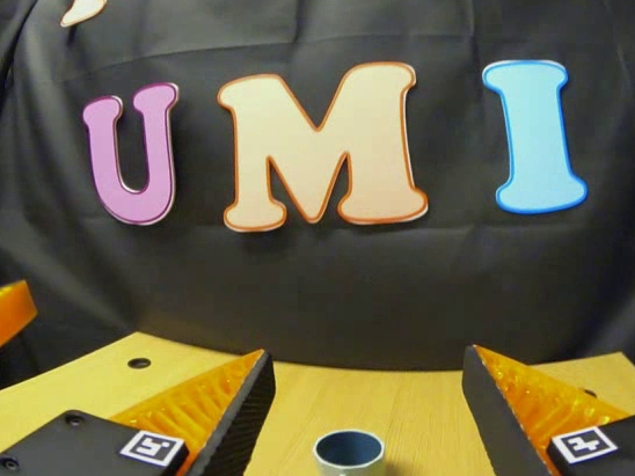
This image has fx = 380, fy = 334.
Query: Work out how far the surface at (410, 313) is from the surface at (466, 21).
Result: about 24 in
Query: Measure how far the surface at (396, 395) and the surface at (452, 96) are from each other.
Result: about 23 in
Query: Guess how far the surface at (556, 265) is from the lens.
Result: about 22 in
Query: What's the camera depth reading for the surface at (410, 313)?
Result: about 25 in
